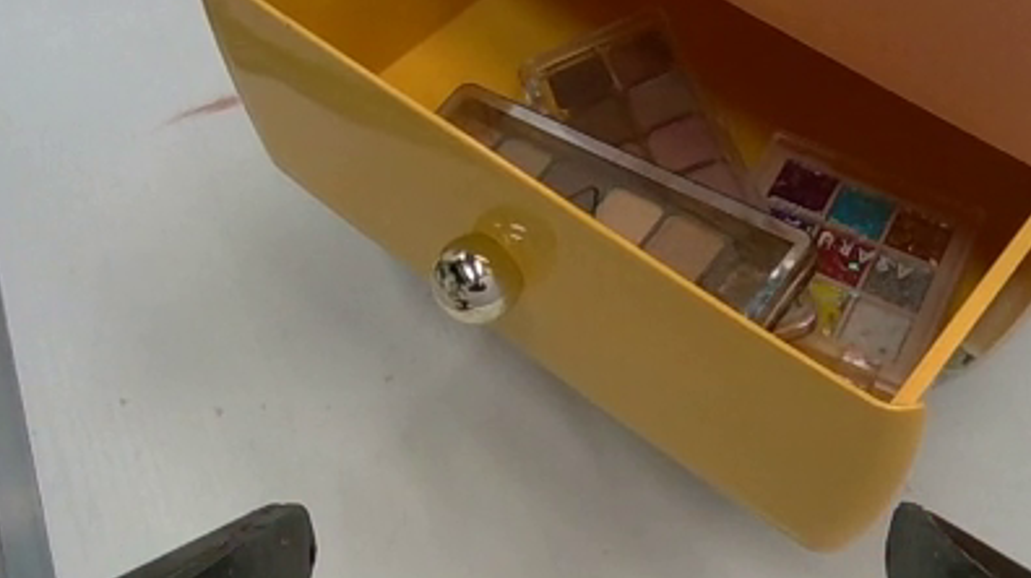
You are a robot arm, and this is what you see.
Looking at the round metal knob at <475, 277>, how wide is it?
roughly 2.1 cm
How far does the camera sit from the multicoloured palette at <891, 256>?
roughly 30.3 cm
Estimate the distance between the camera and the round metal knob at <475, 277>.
roughly 25.3 cm
